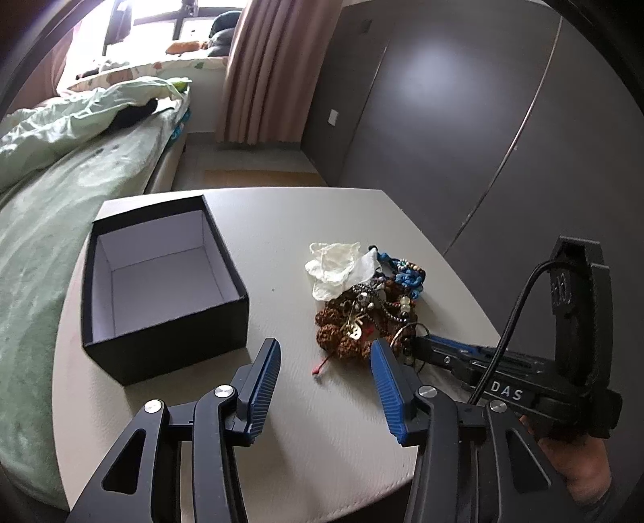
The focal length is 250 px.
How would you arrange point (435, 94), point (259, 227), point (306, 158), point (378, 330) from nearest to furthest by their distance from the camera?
point (378, 330)
point (259, 227)
point (435, 94)
point (306, 158)

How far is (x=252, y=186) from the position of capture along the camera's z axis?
112.8cm

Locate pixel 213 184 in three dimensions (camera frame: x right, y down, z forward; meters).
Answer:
(-0.537, -0.463, 1.064)

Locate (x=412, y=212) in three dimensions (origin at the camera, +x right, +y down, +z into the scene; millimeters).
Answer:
(302, -228, 782)

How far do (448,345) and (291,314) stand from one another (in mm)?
127

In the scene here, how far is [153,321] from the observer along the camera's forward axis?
0.500ft

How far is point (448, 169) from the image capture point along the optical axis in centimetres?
61.7

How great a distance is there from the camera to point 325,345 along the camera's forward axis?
17.4 cm

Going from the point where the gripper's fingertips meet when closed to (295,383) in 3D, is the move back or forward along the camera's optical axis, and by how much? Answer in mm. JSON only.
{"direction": "forward", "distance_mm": 27}

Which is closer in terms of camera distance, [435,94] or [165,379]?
[165,379]

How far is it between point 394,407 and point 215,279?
17.2cm

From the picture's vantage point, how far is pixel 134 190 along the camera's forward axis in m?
0.345

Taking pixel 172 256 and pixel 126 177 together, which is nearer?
pixel 172 256

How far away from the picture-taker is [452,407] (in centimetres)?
6.6

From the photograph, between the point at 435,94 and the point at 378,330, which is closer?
the point at 378,330

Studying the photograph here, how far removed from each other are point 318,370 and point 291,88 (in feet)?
5.395

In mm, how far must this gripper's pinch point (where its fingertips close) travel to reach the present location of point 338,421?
61

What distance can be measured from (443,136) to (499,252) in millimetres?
388

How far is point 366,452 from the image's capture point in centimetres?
13.2

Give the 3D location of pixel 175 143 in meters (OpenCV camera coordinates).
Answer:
(-0.619, -0.569, 0.784)

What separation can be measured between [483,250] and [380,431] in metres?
0.590

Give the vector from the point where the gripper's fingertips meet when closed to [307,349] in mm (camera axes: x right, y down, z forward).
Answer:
(-12, 17, 48)

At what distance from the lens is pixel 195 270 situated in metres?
0.196

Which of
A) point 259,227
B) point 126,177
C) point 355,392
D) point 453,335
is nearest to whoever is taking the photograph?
point 355,392

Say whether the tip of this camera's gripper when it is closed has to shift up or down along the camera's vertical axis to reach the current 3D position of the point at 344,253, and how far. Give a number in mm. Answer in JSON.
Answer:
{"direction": "up", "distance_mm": 59}

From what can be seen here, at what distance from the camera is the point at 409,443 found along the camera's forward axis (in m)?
0.063

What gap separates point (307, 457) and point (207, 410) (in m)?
0.092
